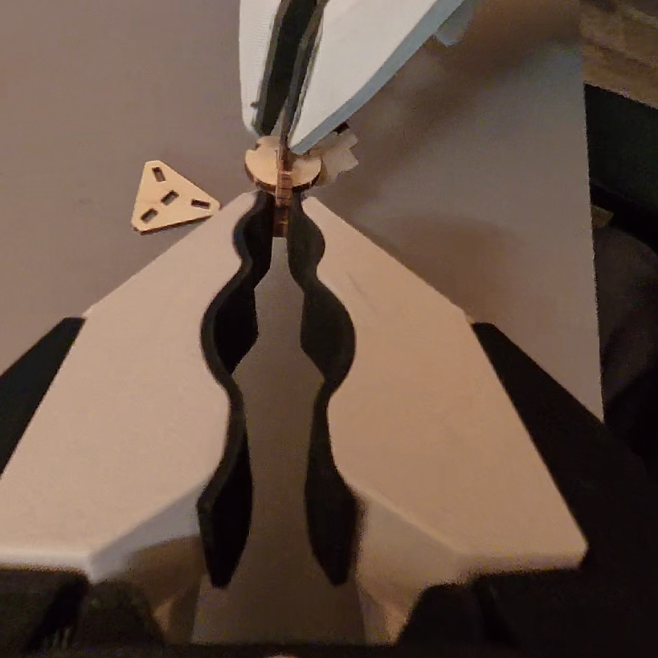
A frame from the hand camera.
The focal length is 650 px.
Prompt: Distance of the small wooden assembly at (282,169) from the lens?
[A] 14 centimetres
[B] 22 centimetres
Response: [A] 14 centimetres

Prompt: Distance of pixel (83,46) from the lens?
[A] 23 centimetres
[B] 11 centimetres
[C] 46 centimetres
[D] 5 centimetres
Response: [A] 23 centimetres

Prompt: Distance of the loose wooden triangle at (167,197) from the lens?
[A] 14 centimetres
[B] 20 centimetres
[C] 31 centimetres
[D] 9 centimetres
Response: [B] 20 centimetres

Prompt: Distance of pixel (70,486) from the lens?
[A] 7 centimetres
[B] 14 centimetres
Response: [A] 7 centimetres

Prompt: Distance of pixel (639,134) from the lens?
[A] 66 centimetres
[B] 39 centimetres
Response: [B] 39 centimetres

Prompt: Distance of pixel (456,128) from the lens?
[A] 10 centimetres
[B] 27 centimetres
[C] 6 centimetres
[D] 17 centimetres
Response: [B] 27 centimetres

Prompt: Which is further off, pixel (158,541) or pixel (636,39)?
[A] pixel (636,39)
[B] pixel (158,541)
Response: [A] pixel (636,39)

